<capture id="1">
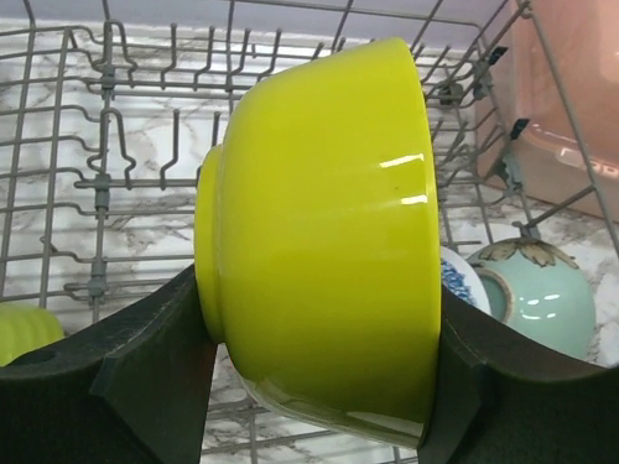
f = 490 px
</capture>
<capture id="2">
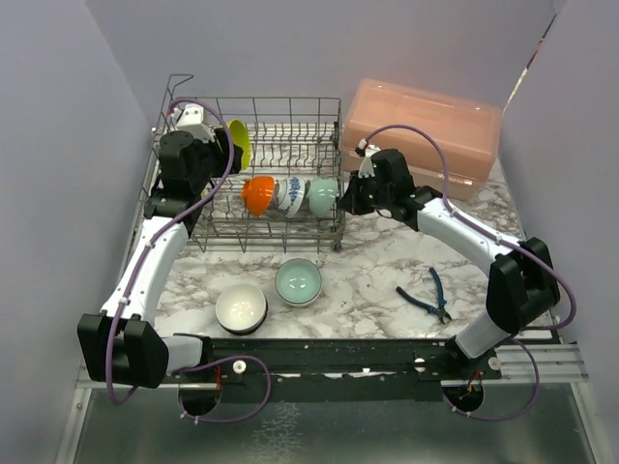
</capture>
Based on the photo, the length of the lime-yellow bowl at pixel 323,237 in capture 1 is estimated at 86 mm.
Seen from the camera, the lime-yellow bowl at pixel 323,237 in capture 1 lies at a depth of 92 mm.
